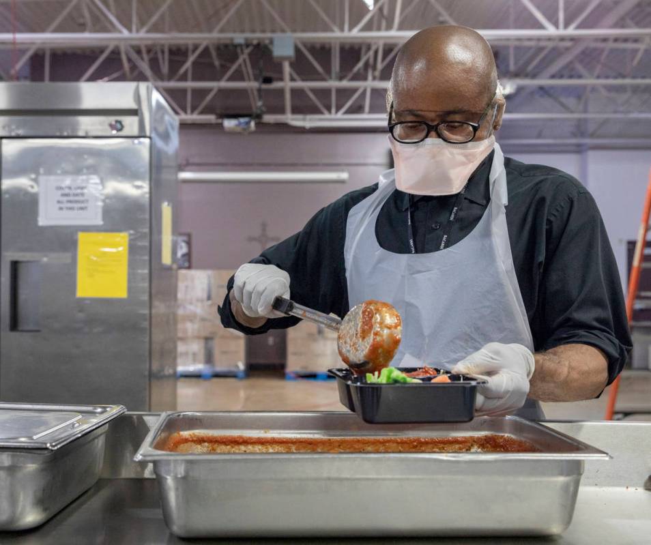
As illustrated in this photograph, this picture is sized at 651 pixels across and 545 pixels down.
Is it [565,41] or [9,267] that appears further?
[565,41]

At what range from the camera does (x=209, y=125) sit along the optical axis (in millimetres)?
10891

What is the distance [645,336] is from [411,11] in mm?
5194

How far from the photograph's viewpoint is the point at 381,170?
421 inches

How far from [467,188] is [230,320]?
793 millimetres

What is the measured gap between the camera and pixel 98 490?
1359mm

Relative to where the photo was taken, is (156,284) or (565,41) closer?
(156,284)

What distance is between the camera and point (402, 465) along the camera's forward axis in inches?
40.6

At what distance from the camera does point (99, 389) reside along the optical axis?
10.9ft

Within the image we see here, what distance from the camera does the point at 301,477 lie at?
102cm

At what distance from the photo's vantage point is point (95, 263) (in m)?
3.35

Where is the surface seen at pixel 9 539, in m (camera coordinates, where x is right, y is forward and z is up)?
(-0.55, 1.08, -0.47)

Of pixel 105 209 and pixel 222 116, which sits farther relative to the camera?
pixel 222 116

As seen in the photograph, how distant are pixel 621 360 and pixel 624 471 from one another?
0.26m

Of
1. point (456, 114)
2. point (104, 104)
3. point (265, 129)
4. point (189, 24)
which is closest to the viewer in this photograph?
point (456, 114)

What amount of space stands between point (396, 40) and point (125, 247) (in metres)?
4.91

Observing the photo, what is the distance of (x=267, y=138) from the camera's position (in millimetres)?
10953

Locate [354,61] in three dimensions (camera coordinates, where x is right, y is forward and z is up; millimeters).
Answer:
(467, 9922, 3408)

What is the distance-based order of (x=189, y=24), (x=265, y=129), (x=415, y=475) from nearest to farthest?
(x=415, y=475)
(x=189, y=24)
(x=265, y=129)

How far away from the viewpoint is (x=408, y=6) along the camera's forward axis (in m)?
7.62

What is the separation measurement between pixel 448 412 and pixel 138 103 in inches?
109

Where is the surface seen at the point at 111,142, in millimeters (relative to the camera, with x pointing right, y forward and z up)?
(-1157, 3330, 705)

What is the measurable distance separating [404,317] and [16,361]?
2586mm
